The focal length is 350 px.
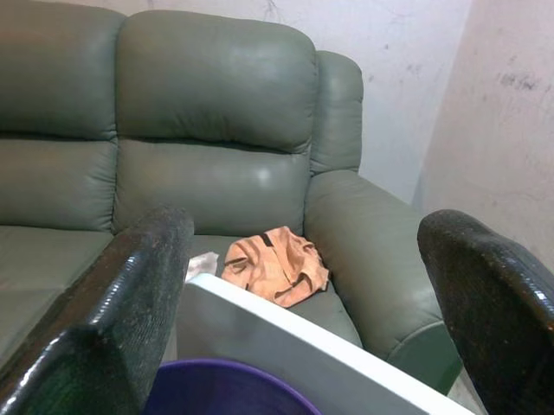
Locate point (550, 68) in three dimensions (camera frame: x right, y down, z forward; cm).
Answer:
(67.0, -32.7, 85.8)

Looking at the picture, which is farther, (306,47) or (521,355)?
(306,47)

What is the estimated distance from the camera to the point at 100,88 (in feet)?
2.94

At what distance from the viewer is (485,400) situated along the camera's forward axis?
7.2 centimetres

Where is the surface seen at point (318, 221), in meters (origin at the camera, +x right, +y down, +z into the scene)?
(0.107, 0.048, 0.879)

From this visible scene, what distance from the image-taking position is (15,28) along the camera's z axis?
33.79 inches

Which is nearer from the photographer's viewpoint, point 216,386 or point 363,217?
point 216,386

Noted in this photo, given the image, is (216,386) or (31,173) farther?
(31,173)

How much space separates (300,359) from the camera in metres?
0.34

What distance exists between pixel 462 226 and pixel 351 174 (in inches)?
36.70

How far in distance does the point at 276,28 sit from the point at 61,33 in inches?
21.47

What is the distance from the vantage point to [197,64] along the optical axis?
882 mm

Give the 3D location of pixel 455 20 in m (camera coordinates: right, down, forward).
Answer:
(0.596, -0.605, 1.160)

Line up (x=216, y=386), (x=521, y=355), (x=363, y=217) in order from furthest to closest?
(x=363, y=217) → (x=216, y=386) → (x=521, y=355)

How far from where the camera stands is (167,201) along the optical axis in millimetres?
896

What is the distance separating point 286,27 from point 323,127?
30.0 centimetres

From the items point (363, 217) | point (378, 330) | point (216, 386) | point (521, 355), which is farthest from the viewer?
point (363, 217)

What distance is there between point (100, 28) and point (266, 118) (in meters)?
0.48

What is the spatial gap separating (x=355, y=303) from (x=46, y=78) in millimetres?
896

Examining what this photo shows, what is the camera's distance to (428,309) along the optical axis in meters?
0.57

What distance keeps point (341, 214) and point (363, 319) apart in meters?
0.27

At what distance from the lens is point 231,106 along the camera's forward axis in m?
0.90

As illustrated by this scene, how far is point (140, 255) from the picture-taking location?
6.8 cm
